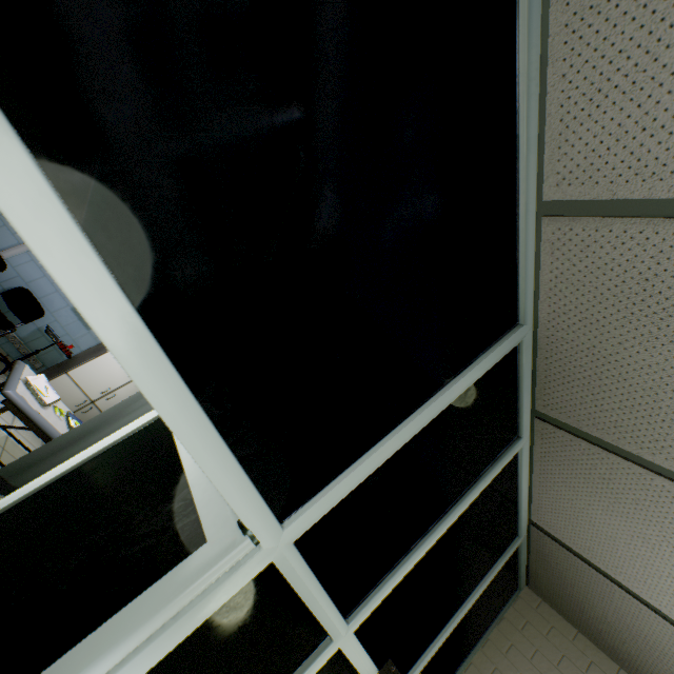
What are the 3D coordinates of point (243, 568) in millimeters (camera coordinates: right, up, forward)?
(-248, -615, 896)

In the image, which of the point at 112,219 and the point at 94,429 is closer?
the point at 112,219

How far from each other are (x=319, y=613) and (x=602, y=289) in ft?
4.81

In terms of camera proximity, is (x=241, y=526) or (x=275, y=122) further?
(x=241, y=526)

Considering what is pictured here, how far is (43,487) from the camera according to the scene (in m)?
1.39

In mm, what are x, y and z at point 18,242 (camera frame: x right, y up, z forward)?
(-4398, 1301, 4652)

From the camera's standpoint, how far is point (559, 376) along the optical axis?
4.74 feet

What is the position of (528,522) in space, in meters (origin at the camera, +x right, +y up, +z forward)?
(1.27, -1.23, 2.23)

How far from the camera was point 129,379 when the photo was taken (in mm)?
5406

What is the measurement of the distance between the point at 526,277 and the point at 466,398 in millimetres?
522

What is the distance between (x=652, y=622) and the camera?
176 cm

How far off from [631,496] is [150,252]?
6.61 ft

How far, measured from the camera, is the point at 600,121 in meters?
0.92

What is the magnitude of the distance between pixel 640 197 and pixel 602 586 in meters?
2.17

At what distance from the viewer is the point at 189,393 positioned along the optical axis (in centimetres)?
67

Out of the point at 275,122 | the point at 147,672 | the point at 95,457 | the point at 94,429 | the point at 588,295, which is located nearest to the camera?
the point at 275,122

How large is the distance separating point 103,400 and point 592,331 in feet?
20.4

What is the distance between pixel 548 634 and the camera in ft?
8.02

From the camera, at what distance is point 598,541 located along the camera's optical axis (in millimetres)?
1771

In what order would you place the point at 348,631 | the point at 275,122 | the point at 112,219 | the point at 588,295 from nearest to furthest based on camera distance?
the point at 112,219, the point at 275,122, the point at 588,295, the point at 348,631

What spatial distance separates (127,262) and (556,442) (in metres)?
1.90

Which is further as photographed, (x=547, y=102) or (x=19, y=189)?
(x=547, y=102)

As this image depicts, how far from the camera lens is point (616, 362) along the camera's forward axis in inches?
48.1
